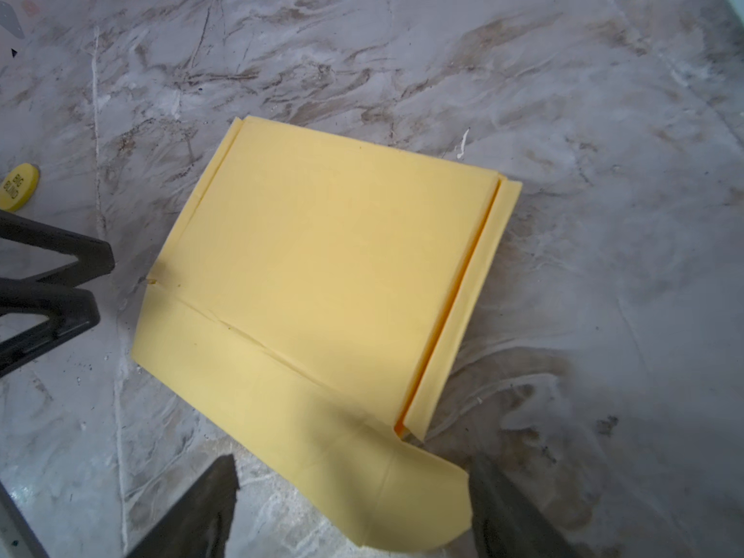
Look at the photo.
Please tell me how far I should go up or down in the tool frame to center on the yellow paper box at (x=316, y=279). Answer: up by 2.7 centimeters
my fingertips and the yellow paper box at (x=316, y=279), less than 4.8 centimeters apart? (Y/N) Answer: N
